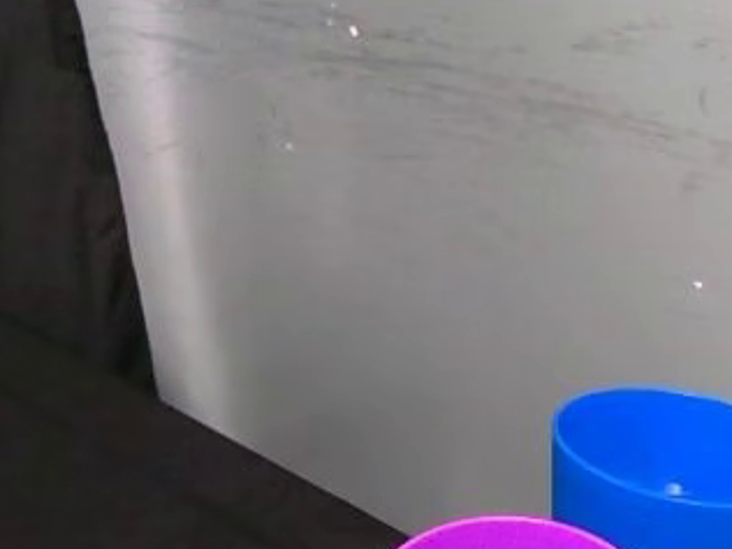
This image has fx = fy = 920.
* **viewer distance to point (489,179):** 71.4 cm
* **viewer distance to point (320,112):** 81.6 cm
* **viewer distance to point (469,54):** 69.0 cm
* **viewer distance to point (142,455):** 52.4 cm
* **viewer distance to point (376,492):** 95.3 cm
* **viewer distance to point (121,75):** 99.6 cm
